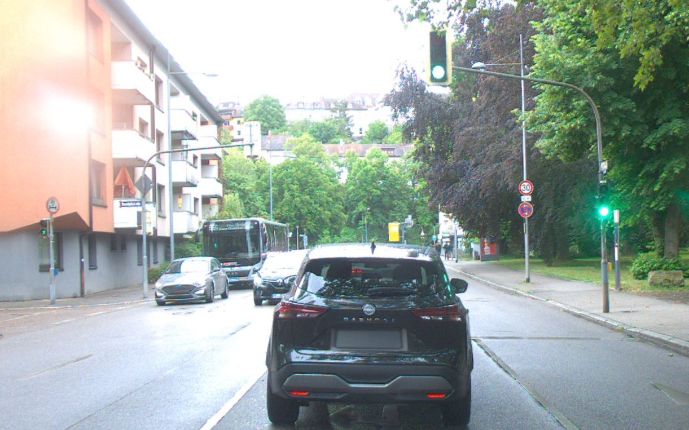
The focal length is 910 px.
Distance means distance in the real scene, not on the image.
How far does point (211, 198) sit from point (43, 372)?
57.2 m

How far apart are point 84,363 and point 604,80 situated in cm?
2263

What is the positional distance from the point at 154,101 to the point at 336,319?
1461 inches

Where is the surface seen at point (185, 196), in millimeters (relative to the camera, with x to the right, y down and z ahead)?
(-9361, -1022, 54579)

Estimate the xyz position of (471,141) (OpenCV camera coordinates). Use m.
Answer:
(6.77, -3.76, 48.41)

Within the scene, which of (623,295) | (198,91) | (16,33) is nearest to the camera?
(623,295)

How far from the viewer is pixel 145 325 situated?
20888mm

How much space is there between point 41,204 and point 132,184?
637 centimetres

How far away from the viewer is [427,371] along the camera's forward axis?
24.0 ft

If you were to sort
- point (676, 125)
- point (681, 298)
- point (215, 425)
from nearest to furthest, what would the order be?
1. point (215, 425)
2. point (681, 298)
3. point (676, 125)

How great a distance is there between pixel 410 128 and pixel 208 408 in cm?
5661

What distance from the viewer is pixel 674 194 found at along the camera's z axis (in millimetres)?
31631

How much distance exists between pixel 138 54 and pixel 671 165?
84.0ft

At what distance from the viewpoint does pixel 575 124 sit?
100ft

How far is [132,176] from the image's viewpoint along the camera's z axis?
4314cm

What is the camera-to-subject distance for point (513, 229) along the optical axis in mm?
66129

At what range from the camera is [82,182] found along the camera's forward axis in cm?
3384

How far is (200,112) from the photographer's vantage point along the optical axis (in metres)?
65.1

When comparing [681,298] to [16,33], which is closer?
[681,298]

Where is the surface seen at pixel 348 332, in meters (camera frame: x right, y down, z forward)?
(0.04, 0.92, 7.42)

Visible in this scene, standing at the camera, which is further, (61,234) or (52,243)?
(61,234)

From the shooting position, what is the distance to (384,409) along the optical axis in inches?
350

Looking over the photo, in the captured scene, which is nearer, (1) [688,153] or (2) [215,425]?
(2) [215,425]
